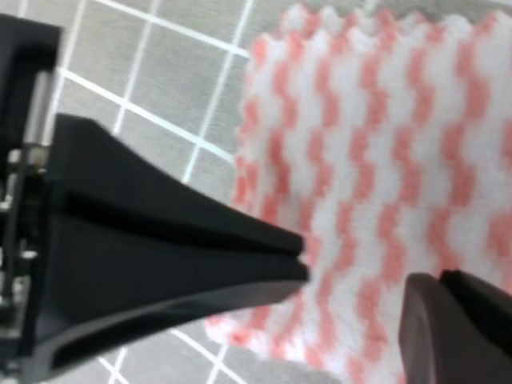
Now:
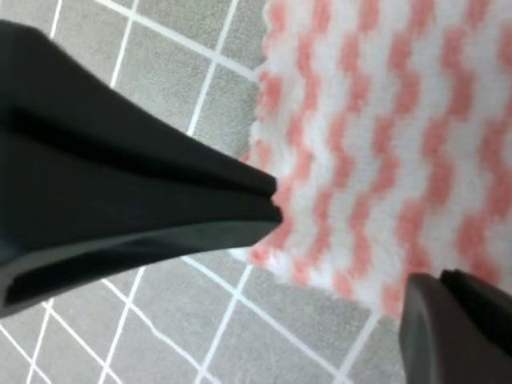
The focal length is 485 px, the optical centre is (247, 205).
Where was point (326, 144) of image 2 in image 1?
[296, 224]
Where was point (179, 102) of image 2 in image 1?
hidden
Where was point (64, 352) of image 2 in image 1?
out of view
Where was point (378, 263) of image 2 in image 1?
[346, 337]
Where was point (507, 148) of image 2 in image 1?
[454, 234]
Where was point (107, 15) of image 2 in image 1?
[103, 102]
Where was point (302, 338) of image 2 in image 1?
out of view
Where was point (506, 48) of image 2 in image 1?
[449, 146]
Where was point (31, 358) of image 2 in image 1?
out of view
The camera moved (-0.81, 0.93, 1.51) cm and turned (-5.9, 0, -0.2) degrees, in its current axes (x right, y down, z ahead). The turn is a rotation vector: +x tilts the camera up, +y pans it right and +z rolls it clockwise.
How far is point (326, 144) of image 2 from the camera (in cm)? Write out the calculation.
In image 1: (296, 224)
Lens distortion: small
Corrected for the turn = (296, 224) rotated by (5.9, 0, 0.2) degrees = (296, 174)
Disparity in x = 296 - 326 = -30 px
Pixels from centre = 296 - 247 = 49 px
Depth = (focal length × move right - pixels from centre × move ahead) / disparity = (485 × (-0.81) - 49 × 1.51) / (-30) = (-392.85 - 73.99) / (-30) = -466.84 / (-30) = 15.6 cm
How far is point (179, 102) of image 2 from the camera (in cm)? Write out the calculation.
In image 1: hidden, so can't triangulate
Estimated depth ≈ 20.0 cm
